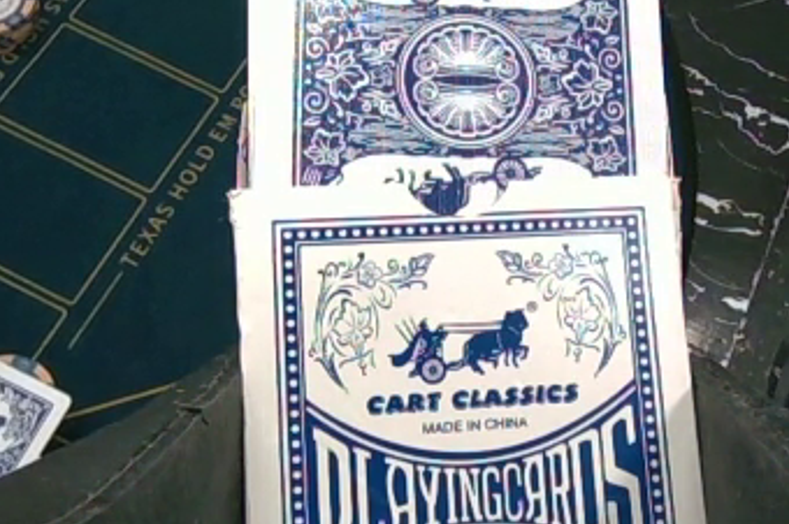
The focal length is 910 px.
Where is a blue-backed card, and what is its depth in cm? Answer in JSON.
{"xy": [455, 10], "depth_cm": 14.3}
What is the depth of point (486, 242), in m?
0.134
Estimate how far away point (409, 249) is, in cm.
13.2
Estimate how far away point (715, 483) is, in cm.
12.4
